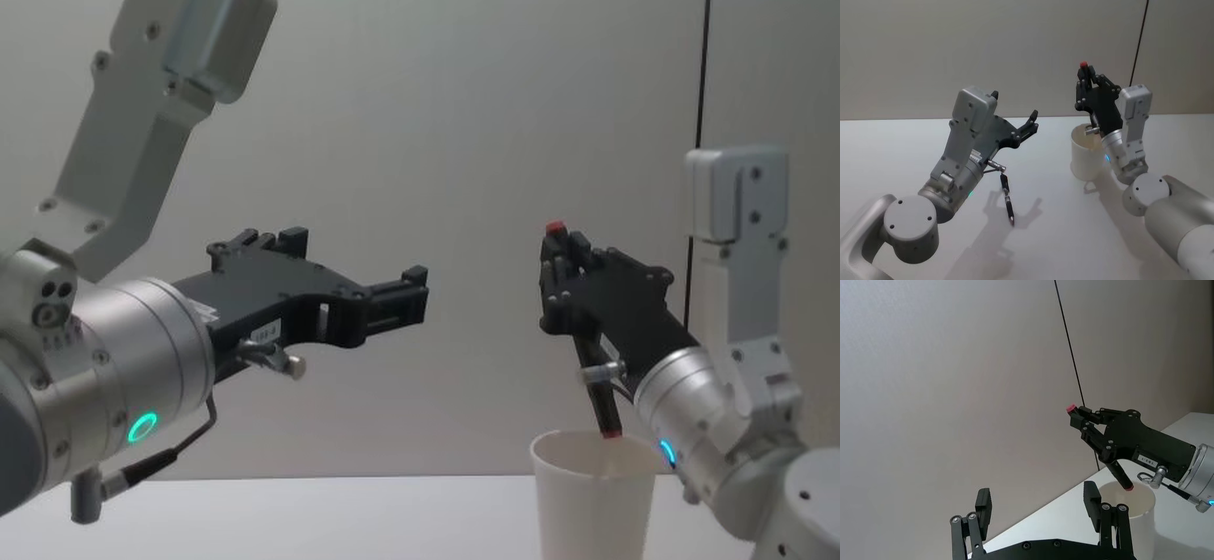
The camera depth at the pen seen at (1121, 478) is 31 cm.
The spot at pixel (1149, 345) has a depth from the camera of 64 cm.
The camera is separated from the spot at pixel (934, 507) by 43 cm.
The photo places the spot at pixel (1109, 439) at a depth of 27 cm.
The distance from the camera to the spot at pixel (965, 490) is 46 cm.
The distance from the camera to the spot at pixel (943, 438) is 42 cm.
